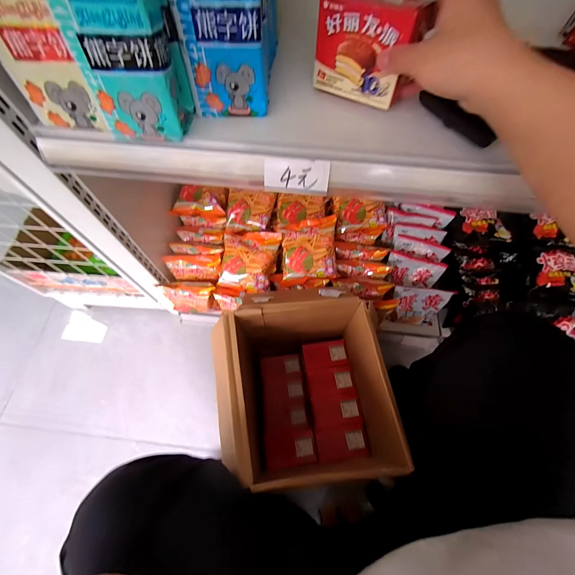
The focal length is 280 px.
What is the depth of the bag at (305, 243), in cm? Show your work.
Opposite edges: (309, 219), (309, 277)
Actual size ≈ 13.5 cm
Size in pixels = 277 - 219 = 58 px
Depth = focal length * actual size / size in pixels = 280 * 13.5 / 58 = 65.2 cm
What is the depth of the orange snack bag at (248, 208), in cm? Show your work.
Opposite edges: (226, 210), (273, 210)
Actual size ≈ 11.7 cm
Size in pixels = 273 - 226 = 47 px
Depth = focal length * actual size / size in pixels = 280 * 11.7 / 47 = 69.7 cm
